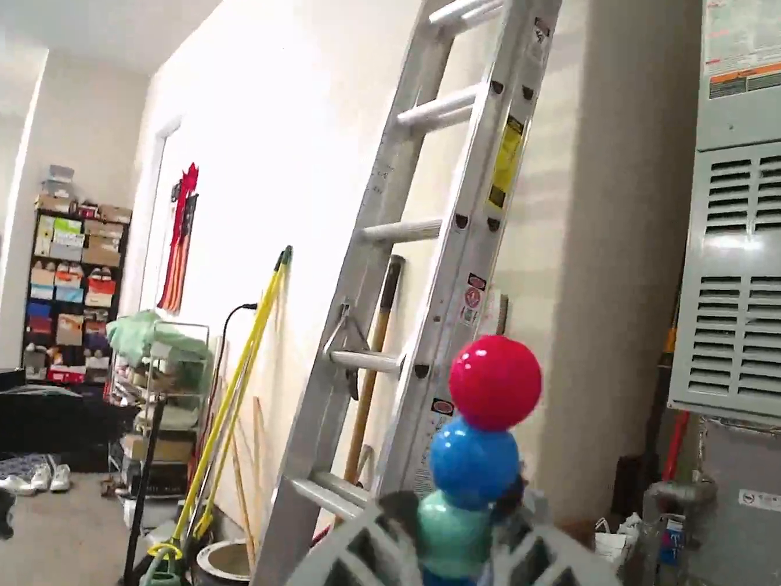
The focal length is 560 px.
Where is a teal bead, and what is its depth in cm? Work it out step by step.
Position in the image: (452, 534)
Edges: (454, 504), (454, 578)
Apparent size = 578 - 504 = 74 px
Actual size ≈ 1.4 cm
Distance = focal length * actual size / apparent size = 560 * 1.4 / 74 = 10.6 cm
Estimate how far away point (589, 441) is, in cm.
141.7
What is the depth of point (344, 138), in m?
2.02
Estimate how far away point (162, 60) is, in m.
4.34
